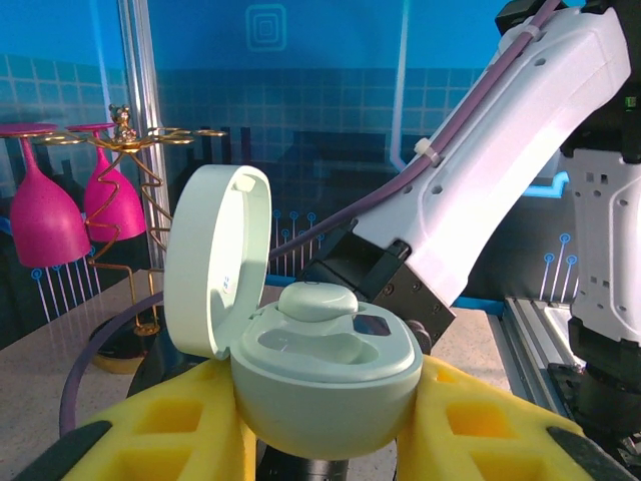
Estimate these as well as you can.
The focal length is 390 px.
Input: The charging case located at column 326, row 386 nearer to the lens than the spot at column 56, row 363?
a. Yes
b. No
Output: a
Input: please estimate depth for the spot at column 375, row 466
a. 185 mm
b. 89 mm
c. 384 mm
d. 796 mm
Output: c
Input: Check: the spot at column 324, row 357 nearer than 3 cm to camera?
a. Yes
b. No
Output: b
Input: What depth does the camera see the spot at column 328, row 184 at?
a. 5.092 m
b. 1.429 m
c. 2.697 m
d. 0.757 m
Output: d
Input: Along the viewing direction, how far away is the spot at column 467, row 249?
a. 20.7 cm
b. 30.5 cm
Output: a
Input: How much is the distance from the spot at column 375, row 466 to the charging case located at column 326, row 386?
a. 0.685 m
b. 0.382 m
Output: b
